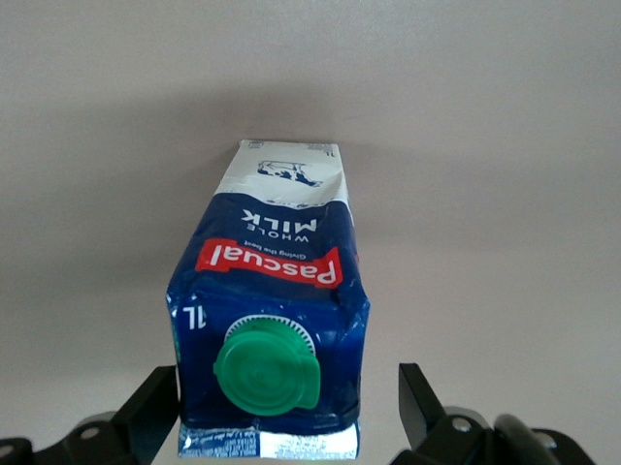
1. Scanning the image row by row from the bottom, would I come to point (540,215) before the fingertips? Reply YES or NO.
NO
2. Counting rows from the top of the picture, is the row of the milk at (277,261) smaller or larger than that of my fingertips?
smaller
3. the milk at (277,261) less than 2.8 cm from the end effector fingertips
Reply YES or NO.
NO
